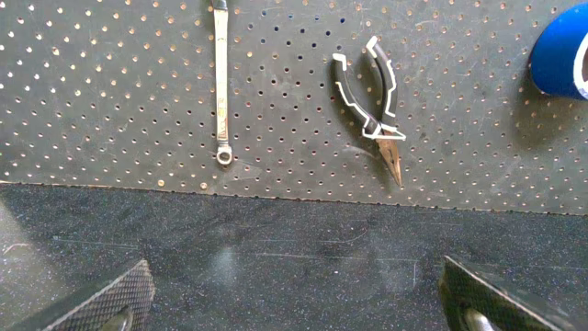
### need to line the fingers up with the pegboard at pixel (108, 119), which way, left or right?
left

### Determine if the end effector, advanced 10 cm along its pointing direction, would still be short of the tape roll at pixel (558, 56).
yes

### How long is a straight line from the fingertips to the pliers at pixel (378, 130), in centimetres?
27.0 cm

### If the end effector travels 50 cm straight along where it's pointed, does it stop short of the pegboard at pixel (108, 119)?
no

